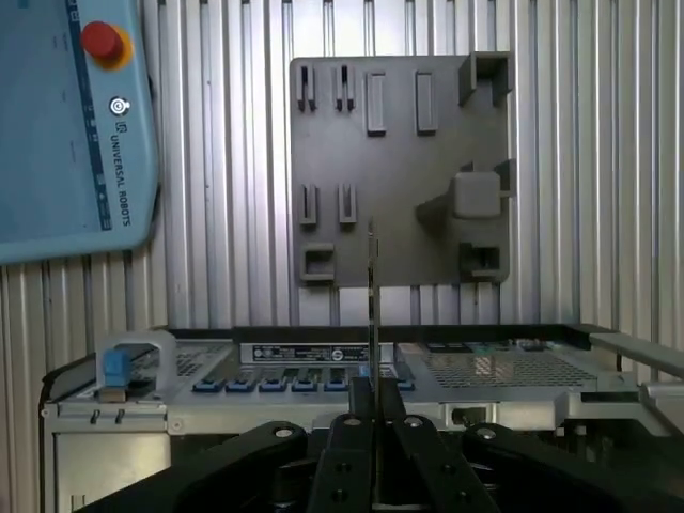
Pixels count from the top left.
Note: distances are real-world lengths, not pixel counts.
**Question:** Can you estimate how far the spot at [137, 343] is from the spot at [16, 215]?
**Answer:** Roughly 21.1cm

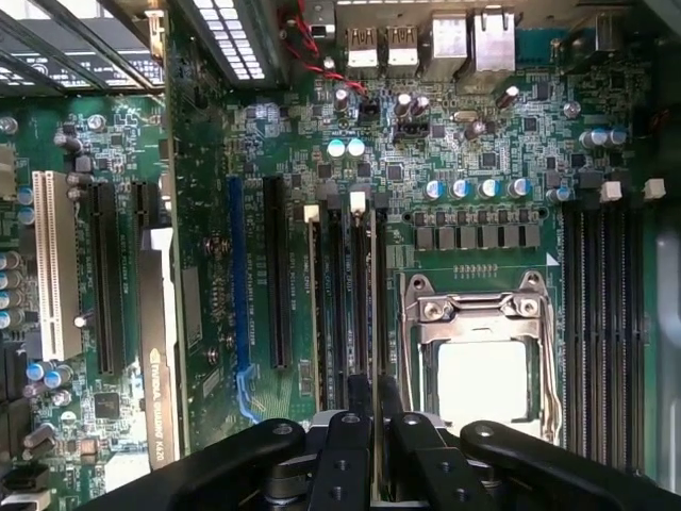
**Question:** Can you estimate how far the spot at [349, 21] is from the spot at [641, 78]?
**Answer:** Roughly 14.7cm

